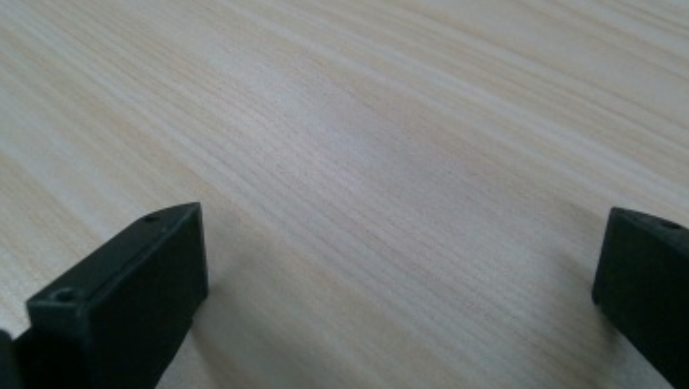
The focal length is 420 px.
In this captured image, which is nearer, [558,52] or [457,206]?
[457,206]

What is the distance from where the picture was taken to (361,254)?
103mm

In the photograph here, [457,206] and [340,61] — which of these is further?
[340,61]

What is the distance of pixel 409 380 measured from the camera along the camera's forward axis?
90mm

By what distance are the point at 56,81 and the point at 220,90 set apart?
0.173 feet

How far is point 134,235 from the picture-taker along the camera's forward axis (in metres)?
0.07

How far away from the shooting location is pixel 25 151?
120mm

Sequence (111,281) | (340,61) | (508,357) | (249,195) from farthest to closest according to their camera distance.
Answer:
(340,61)
(249,195)
(508,357)
(111,281)

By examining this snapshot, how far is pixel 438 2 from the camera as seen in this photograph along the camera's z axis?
5.63 inches

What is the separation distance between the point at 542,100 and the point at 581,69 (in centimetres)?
1.9

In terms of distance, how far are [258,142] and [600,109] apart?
10.2 centimetres

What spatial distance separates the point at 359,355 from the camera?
0.09 m

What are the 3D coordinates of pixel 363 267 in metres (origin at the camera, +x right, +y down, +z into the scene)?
(0.005, 0.018, 0.102)

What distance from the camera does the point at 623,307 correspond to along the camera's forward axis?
7.7 centimetres

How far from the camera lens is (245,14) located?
5.62 inches

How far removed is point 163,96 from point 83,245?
0.160 ft

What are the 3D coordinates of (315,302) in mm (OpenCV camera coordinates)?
(-7, 25, 98)

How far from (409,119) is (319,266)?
0.166ft

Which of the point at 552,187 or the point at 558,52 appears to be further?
the point at 558,52

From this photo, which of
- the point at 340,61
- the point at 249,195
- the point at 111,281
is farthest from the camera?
the point at 340,61

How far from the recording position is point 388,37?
13.6cm

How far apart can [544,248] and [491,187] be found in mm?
20

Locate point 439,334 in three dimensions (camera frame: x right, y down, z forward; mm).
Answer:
(22, 32, 94)
